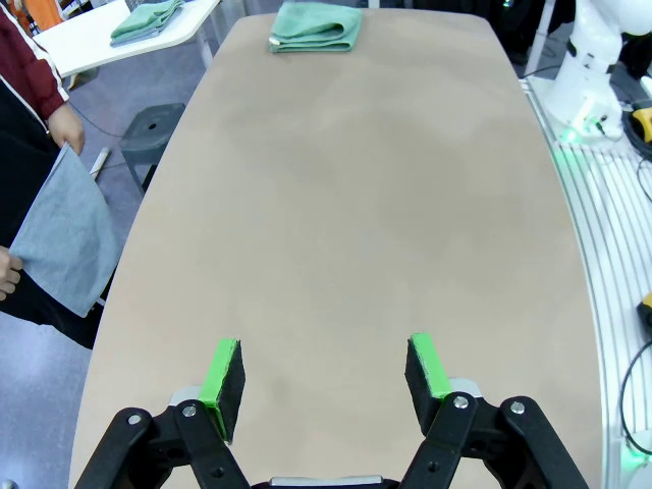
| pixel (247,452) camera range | 32.2 cm |
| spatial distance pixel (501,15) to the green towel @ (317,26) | 196.4 cm |
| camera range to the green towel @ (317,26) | 63.5 cm |
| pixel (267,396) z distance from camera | 34.8 cm |
